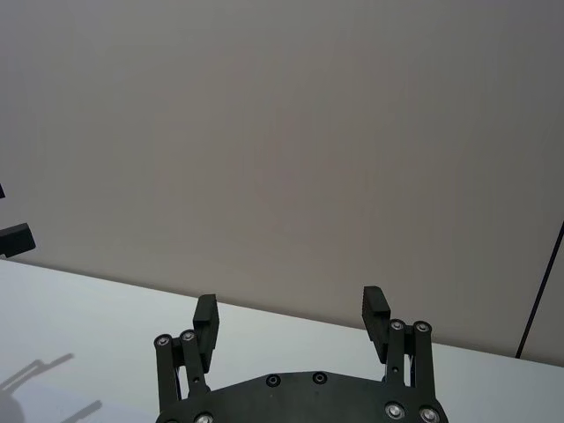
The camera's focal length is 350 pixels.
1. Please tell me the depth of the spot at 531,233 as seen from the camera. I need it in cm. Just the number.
35
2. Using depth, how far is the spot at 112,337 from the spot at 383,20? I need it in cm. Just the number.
46
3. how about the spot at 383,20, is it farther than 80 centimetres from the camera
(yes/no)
no
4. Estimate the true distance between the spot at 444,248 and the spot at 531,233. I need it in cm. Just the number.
8
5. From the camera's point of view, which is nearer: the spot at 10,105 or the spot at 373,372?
spot at 373,372
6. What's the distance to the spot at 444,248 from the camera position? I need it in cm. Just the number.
39
